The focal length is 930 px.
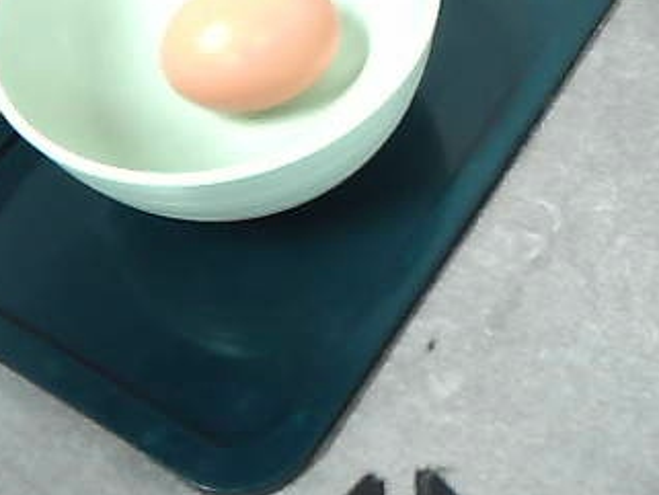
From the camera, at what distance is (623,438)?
256mm

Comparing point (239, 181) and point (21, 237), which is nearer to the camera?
point (239, 181)

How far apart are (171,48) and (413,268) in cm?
10.5

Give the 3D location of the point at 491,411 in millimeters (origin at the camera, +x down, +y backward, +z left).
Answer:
(48, -265, -47)

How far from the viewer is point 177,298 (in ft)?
0.97

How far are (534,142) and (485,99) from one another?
0.075 feet

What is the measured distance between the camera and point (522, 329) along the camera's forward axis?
276 mm

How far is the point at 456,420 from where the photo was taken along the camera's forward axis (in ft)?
0.87

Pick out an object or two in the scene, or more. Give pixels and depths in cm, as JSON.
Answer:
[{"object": "green bowl", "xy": [83, 27], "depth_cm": 30.9}, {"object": "tray", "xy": [239, 348], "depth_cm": 28.4}, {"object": "tan egg", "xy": [251, 37], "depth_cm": 29.2}]

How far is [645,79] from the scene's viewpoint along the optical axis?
31.4cm

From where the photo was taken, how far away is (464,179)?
297mm

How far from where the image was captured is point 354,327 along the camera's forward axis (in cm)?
28.1

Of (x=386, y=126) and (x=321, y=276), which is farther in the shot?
(x=321, y=276)

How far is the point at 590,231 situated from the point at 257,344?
0.11m

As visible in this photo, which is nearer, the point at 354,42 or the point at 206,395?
the point at 206,395

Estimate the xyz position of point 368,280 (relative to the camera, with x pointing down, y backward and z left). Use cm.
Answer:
(1.0, -28.8, -1.2)

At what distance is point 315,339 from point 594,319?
8.5 centimetres

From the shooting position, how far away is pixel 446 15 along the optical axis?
0.34m
